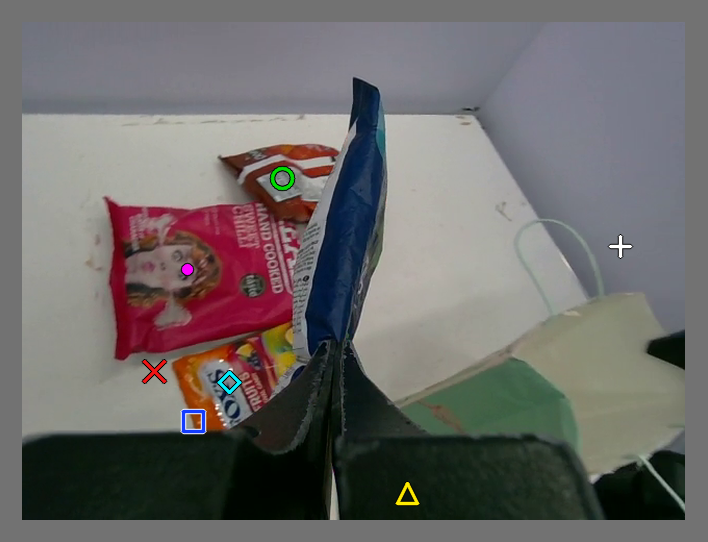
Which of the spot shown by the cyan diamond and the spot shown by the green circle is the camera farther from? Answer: spot shown by the green circle
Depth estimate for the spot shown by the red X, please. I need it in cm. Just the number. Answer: 44.8
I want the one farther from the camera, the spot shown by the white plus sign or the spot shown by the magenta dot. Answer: spot shown by the white plus sign
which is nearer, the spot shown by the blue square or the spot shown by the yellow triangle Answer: spot shown by the yellow triangle
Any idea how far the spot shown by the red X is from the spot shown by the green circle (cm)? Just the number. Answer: 28.2
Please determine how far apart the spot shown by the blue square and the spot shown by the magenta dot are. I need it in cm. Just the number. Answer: 16.7
